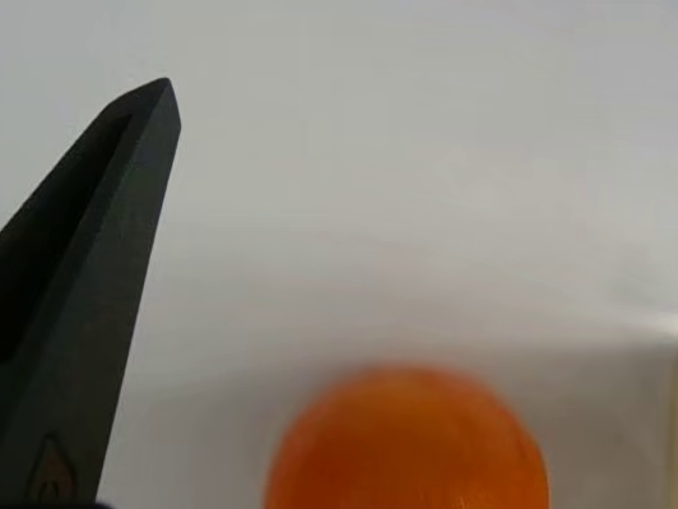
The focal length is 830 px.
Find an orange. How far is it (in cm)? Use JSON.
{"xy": [408, 477], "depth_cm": 18.6}
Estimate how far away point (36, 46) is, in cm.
26.8
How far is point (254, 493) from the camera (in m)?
0.249
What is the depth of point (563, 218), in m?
0.273
